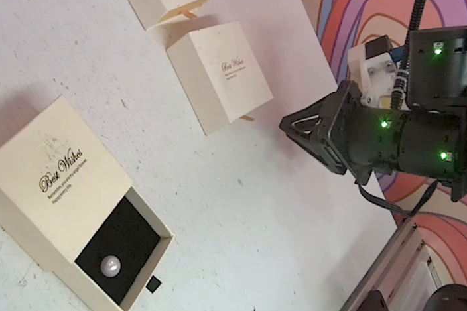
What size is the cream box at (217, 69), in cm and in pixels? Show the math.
Real size: about 9.0 cm
Opposite edges: (199, 29), (240, 117)
Apparent size = sqrt((240 - 199)^2 + (117 - 29)^2) = 97 px
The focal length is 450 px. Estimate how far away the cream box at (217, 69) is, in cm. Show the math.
Distance = focal length * real size / apparent size = 450 * 9.0 / 97 = 41.8 cm
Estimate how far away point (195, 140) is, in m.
0.44
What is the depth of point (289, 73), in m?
0.60
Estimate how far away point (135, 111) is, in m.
0.40
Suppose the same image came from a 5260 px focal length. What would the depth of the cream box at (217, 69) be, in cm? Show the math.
Distance = focal length * real size / apparent size = 5260 * 9.0 / 97 = 488.0 cm
